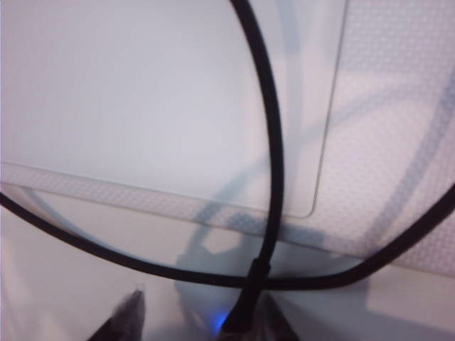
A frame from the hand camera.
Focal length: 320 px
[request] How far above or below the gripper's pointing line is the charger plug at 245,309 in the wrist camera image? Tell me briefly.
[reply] Target offset 4 mm down.
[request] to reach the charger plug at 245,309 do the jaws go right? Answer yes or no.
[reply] yes
